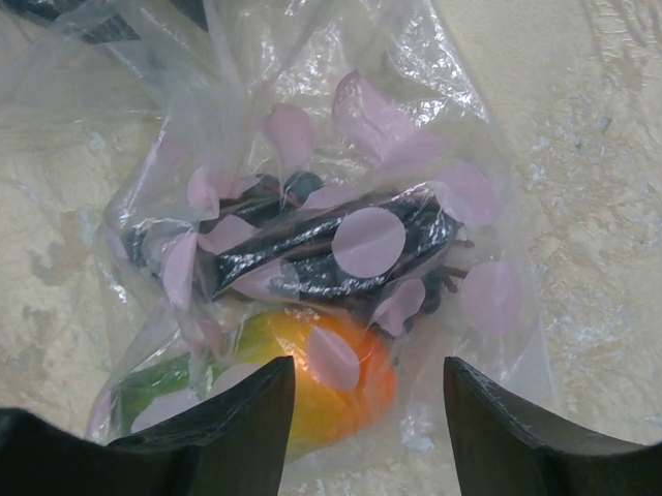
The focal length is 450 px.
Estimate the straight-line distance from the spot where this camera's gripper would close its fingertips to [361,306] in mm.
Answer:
27

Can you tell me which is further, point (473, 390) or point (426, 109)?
point (426, 109)

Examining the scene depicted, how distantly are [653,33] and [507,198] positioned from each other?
110mm

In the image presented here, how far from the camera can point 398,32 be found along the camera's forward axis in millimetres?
222

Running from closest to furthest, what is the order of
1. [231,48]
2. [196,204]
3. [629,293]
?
1. [196,204]
2. [629,293]
3. [231,48]

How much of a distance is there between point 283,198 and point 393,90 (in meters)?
0.091

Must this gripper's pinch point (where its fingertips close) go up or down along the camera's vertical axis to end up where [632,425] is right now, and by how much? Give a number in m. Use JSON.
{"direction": "down", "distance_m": 0.049}

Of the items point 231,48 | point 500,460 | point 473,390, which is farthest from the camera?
point 231,48

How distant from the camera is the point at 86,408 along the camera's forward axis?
23.7 cm

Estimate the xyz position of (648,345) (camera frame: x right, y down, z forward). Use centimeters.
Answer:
(15.5, 4.8, 20.4)

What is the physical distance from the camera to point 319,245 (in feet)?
0.516

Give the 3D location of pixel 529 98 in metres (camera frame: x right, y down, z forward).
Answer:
(0.098, -0.074, 0.214)

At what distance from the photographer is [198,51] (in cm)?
23.2

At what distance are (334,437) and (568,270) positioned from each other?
136 mm

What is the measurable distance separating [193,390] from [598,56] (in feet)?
0.781

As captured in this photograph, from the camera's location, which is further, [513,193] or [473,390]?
[513,193]

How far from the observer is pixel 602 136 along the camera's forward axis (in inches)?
8.23

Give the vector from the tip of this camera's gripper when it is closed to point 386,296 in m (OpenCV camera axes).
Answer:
(0.009, -0.020, 0.021)

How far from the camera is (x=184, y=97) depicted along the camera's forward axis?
23.0 cm

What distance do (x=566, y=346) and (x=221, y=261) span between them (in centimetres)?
16.6

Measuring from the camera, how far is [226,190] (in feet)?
0.568

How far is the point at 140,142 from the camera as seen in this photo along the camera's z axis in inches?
9.32

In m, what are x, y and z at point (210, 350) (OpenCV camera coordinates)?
(-0.043, 0.037, 0.166)

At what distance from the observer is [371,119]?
8.41 inches

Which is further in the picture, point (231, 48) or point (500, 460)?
point (231, 48)

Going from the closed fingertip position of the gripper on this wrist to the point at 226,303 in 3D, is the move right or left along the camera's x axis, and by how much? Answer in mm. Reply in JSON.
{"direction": "left", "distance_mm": 50}

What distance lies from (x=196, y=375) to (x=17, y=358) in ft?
0.436
